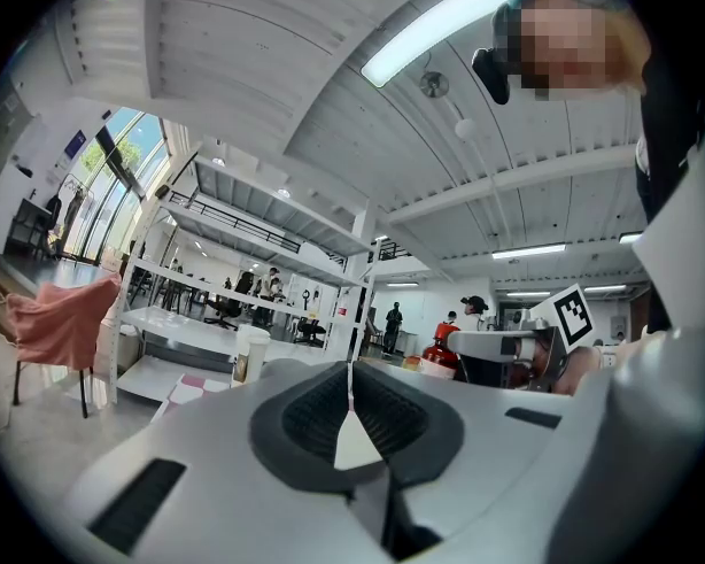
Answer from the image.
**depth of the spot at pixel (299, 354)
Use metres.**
Roughly 1.610 metres.

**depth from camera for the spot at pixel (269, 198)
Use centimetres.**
130.6 centimetres.

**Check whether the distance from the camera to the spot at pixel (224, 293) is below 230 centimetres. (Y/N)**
Y.

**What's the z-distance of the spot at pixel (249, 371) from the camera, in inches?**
Maybe 14.5 inches.

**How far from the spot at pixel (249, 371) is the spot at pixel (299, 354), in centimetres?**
About 136.3 centimetres.

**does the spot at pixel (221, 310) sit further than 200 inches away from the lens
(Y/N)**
N.

